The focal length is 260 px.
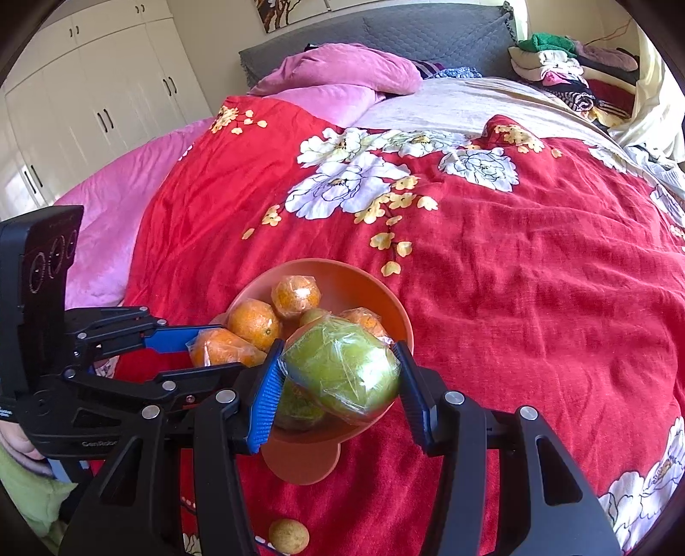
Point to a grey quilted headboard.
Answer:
(428, 34)

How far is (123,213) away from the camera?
1.037 feet

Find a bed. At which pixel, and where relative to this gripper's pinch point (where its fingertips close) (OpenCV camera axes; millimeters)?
(513,278), offset (125, -39, 31)

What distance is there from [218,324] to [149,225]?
0.27 meters

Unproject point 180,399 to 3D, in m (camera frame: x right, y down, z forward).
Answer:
(-0.078, 0.058, 0.103)

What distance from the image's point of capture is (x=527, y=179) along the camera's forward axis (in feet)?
0.79

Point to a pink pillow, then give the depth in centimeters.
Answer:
(342, 69), 63.1 centimeters

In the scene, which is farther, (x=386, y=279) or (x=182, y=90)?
(x=182, y=90)

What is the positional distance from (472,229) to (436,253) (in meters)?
0.04

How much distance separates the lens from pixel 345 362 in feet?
0.30

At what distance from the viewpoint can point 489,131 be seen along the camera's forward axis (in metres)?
0.33

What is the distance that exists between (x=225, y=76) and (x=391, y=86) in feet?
6.84

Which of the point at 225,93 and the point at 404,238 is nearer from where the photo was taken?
the point at 404,238

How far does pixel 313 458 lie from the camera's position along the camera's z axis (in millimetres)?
114

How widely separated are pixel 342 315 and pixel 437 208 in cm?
14.5

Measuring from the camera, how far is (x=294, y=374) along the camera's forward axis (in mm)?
95

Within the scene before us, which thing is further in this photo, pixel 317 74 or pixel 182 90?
pixel 182 90

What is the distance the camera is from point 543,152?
247 mm

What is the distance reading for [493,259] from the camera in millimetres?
176

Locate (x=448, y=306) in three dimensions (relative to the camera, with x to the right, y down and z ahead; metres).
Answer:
(0.075, 0.018, 0.171)
